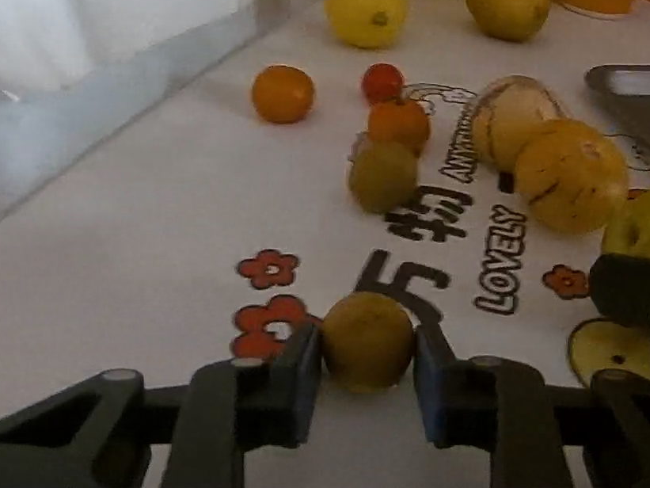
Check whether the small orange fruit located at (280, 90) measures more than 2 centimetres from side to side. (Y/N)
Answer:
Y
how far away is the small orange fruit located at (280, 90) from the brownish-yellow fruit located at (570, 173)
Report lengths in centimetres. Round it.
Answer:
15 centimetres
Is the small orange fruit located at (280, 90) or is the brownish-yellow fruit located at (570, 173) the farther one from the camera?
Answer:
The small orange fruit
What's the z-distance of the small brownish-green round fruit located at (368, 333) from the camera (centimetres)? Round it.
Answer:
14 centimetres
